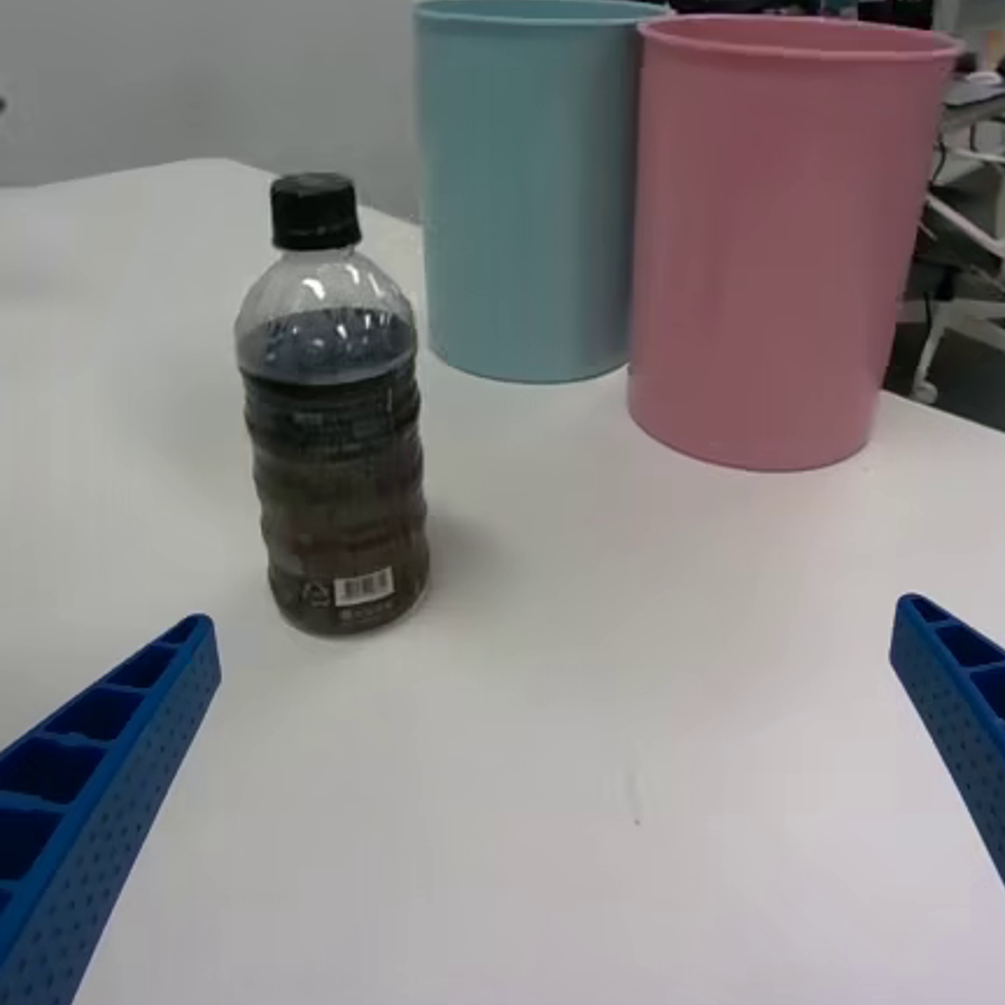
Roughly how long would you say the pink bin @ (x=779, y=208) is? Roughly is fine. roughly 27 cm
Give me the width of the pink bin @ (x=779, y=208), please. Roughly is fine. roughly 14 cm
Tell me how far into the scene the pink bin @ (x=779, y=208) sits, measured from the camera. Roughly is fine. roughly 44 cm
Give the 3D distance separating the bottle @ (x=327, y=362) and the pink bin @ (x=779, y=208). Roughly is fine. roughly 23 cm
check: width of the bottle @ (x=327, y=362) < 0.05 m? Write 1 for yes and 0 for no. 0
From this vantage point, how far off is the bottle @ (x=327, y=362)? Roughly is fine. roughly 33 cm
